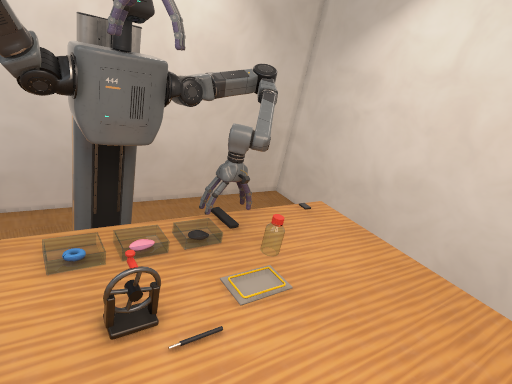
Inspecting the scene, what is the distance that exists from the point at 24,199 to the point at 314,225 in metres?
2.055

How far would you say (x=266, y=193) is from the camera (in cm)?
349.8

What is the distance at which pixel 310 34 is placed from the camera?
2.990 metres

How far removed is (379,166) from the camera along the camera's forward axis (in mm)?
2589

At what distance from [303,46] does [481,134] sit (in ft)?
5.614

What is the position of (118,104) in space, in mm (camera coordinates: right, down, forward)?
(-450, -286, 1048)

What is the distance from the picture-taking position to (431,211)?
2.287 metres

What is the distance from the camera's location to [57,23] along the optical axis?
75.36 inches

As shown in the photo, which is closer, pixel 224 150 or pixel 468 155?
pixel 468 155

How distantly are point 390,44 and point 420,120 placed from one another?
2.126 ft

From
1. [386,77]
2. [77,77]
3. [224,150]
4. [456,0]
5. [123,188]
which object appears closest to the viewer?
[77,77]

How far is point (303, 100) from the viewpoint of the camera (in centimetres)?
320.8

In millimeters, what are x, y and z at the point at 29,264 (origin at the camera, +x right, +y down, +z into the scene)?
(-551, 176, 780)

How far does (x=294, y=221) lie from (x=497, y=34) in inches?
69.89

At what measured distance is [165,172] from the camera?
274.8cm

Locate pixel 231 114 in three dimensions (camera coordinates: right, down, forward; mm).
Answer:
(-220, -695, 2874)

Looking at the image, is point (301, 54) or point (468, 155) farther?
point (301, 54)

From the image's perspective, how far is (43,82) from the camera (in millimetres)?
916

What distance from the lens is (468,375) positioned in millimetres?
753

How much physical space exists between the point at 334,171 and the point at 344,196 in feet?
0.824

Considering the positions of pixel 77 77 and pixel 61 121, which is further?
pixel 61 121

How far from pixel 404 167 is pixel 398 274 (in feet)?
5.049

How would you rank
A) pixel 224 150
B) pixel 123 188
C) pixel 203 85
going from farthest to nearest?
pixel 224 150, pixel 123 188, pixel 203 85
